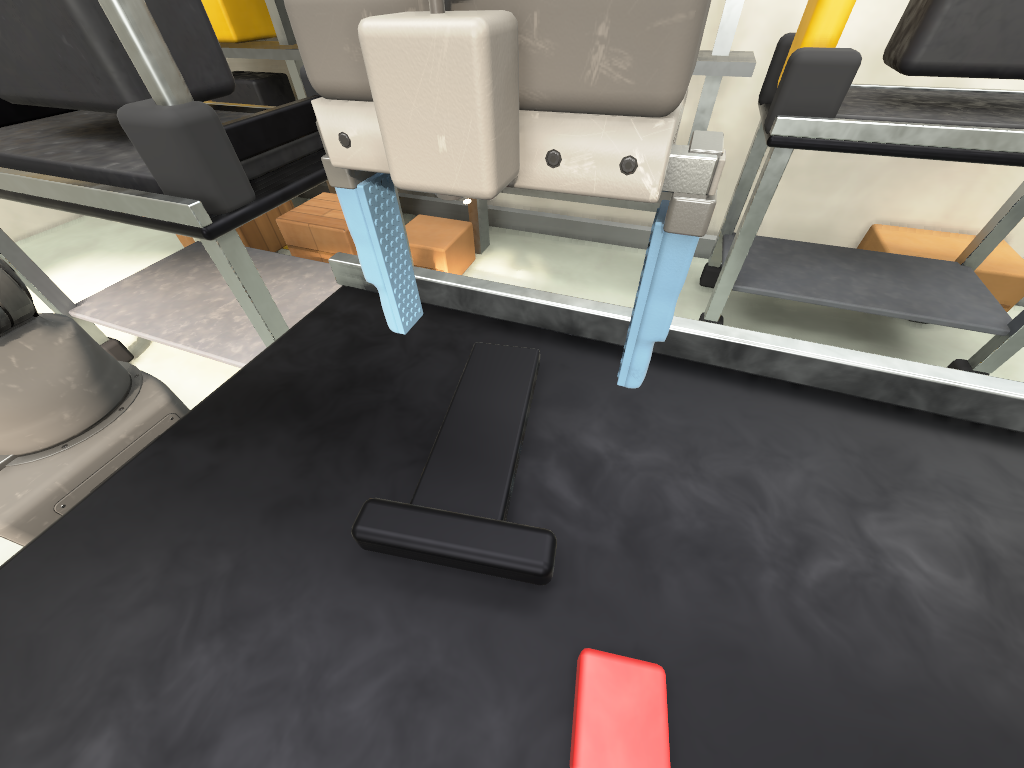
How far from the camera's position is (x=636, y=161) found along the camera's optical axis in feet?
0.34

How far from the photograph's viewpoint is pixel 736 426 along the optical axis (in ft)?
1.50

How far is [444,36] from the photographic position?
0.08m

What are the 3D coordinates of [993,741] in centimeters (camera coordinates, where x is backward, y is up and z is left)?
(-26.8, -24.3, -32.8)

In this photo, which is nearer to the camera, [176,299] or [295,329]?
[295,329]

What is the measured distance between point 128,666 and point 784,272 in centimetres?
215.3

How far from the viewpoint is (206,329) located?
4.945 ft

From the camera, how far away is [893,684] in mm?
290

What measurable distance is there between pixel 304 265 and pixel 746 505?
1991mm

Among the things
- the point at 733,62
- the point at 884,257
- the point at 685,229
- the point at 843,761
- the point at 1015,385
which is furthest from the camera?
the point at 884,257

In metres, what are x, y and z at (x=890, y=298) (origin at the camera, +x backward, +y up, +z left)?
(-1.556, 0.338, -1.497)

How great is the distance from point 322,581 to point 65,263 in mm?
3569

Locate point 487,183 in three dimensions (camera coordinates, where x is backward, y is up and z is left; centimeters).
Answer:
(-9.9, 5.1, 0.6)

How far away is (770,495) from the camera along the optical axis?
395 mm

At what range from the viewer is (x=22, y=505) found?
1.337 ft

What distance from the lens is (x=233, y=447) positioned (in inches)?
17.71

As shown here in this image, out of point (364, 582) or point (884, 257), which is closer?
point (364, 582)

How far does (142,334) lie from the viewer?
1.50 metres

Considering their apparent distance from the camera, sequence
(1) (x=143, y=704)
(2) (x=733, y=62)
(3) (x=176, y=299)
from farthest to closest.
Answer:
(3) (x=176, y=299)
(2) (x=733, y=62)
(1) (x=143, y=704)

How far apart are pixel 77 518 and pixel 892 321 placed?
2.80 meters

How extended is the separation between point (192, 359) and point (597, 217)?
2.37 m

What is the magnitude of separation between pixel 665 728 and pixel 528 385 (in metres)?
0.32

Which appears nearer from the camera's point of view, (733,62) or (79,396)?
(79,396)
